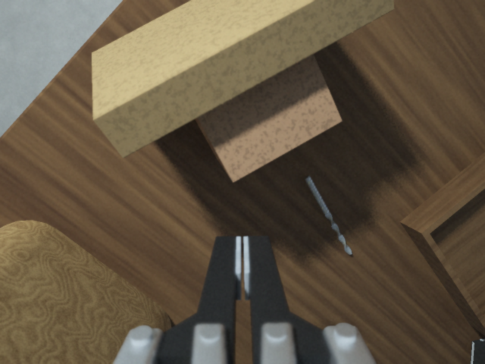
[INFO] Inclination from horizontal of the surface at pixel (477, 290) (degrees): 0
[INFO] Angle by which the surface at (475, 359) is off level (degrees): 90
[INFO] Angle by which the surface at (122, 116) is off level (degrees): 24
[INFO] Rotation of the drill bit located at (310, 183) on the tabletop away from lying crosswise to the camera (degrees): 59
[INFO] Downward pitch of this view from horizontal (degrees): 74
